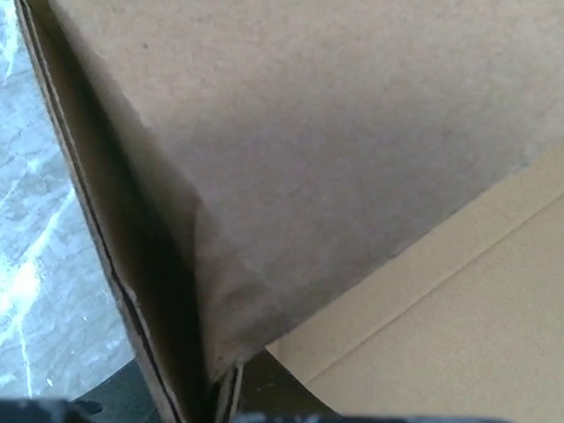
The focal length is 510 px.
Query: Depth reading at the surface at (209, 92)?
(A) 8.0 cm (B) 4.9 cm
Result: A
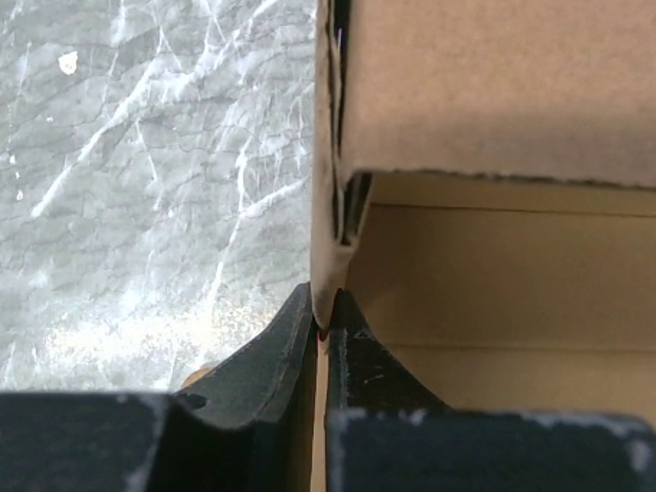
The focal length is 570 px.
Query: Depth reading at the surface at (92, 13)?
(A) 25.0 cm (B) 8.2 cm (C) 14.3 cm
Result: A
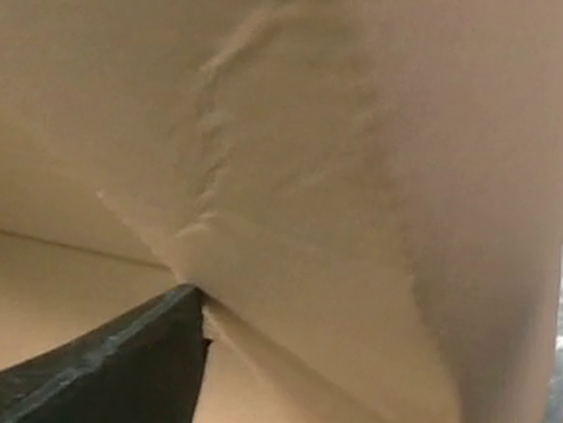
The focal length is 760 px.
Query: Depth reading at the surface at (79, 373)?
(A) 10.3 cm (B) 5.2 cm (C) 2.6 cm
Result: A
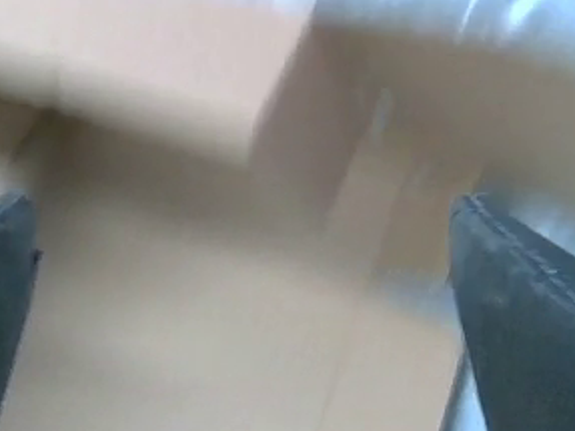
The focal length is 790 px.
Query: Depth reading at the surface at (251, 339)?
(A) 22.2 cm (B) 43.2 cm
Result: B
